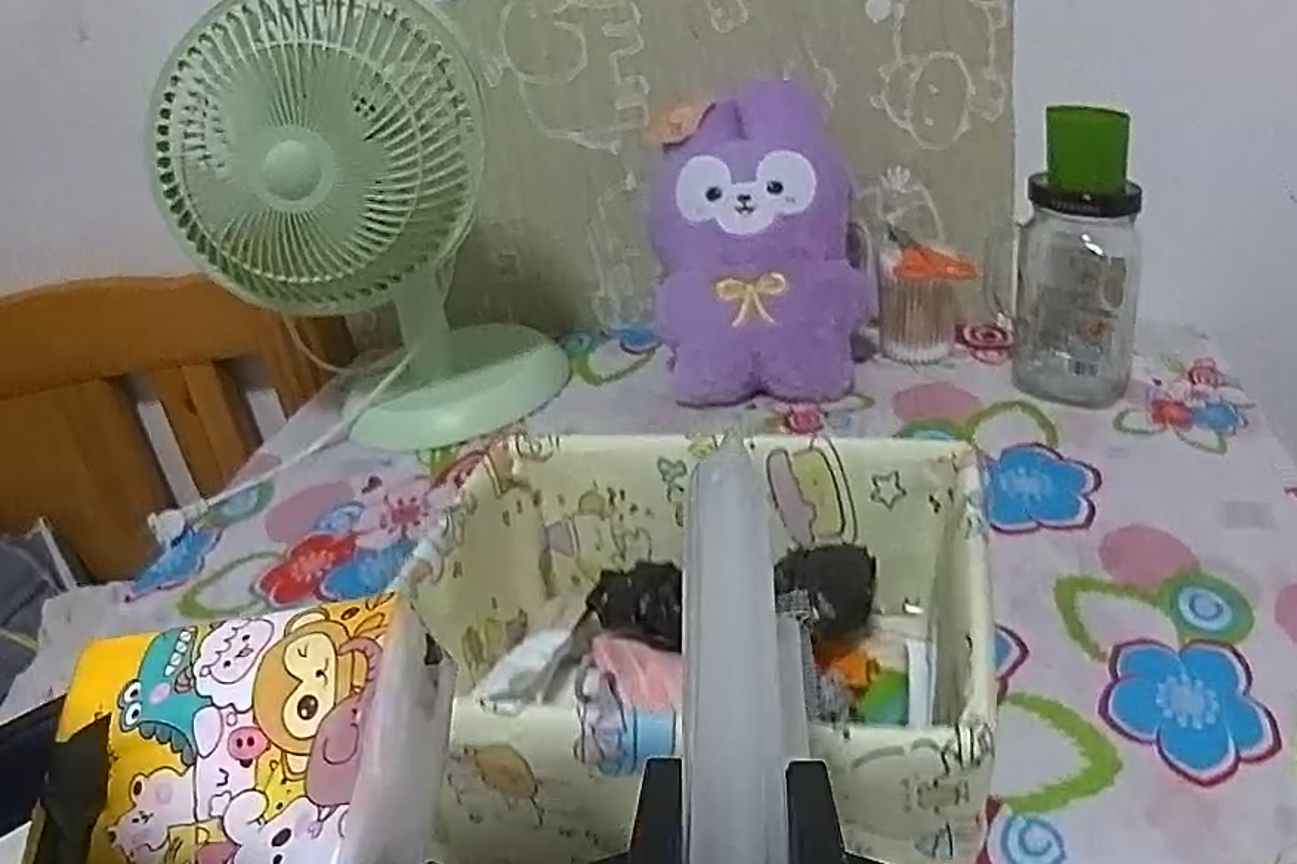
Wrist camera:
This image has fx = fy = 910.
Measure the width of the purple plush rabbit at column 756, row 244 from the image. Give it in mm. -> 129 mm
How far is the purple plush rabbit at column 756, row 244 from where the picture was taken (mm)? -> 547 mm
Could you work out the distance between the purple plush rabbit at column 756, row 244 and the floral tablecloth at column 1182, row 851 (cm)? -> 42.4 cm
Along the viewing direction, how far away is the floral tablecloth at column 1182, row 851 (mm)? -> 289 mm
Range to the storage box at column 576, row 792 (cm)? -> 25.0 cm
